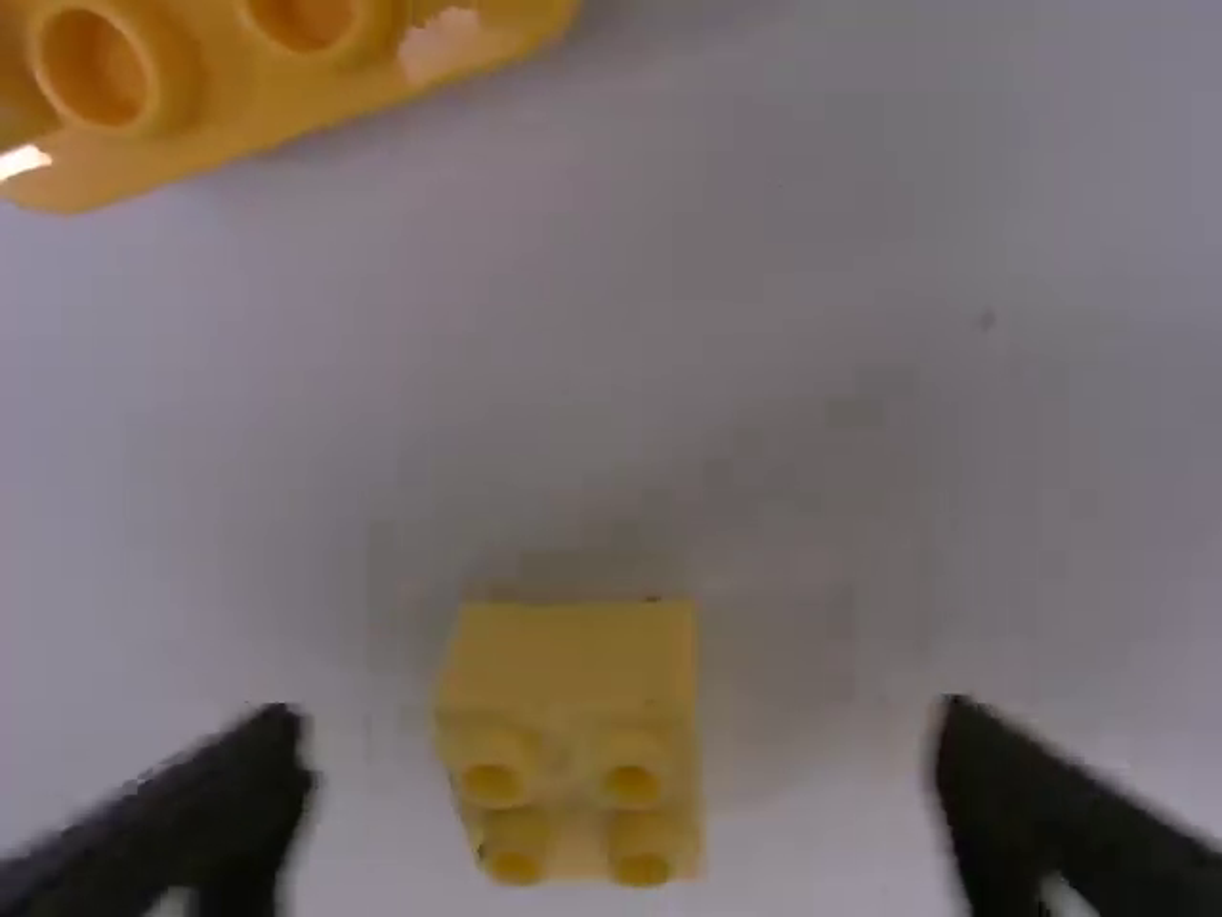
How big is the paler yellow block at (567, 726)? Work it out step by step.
Real span ≈ 3.5 cm
Edges: (566, 605), (570, 878)
Apparent span = √((570 - 566)² + (878 - 605)²) = 273 px
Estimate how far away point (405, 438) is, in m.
0.091
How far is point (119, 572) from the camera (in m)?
0.106
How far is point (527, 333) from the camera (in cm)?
8.3
